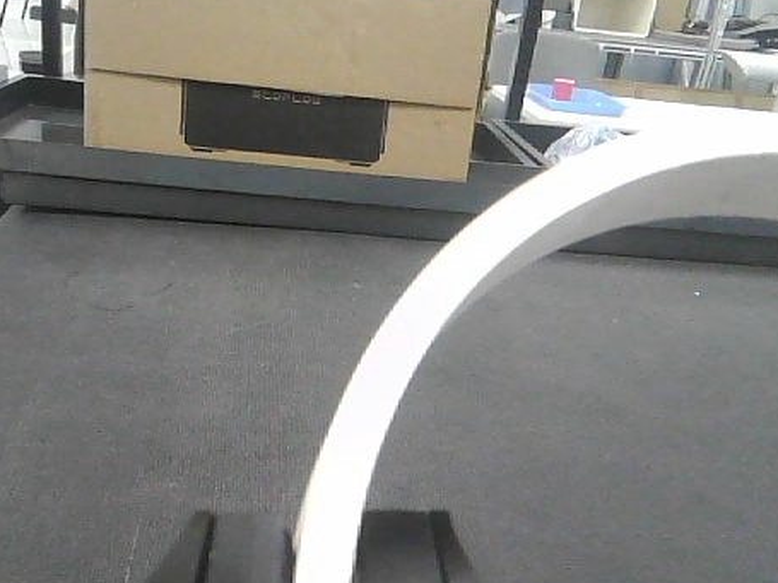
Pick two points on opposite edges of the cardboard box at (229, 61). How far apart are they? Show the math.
Real span ≈ 44.6 cm
Opposite edges: (87, 46), (478, 89)
Span in pixels = √((478 − 87)² + (89 − 46)²) = 393 px
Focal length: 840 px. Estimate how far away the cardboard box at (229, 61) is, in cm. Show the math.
Depth = focal length × real span ÷ span in pixels = 840 × 44.6 ÷ 393 = 95.3 cm
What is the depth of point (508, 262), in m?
0.128
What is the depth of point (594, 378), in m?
0.748
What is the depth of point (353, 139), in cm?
100.4
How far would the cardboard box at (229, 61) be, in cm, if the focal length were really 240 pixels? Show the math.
Depth = focal length × real span ÷ span in pixels = 240 × 44.6 ÷ 393 = 27.2 cm
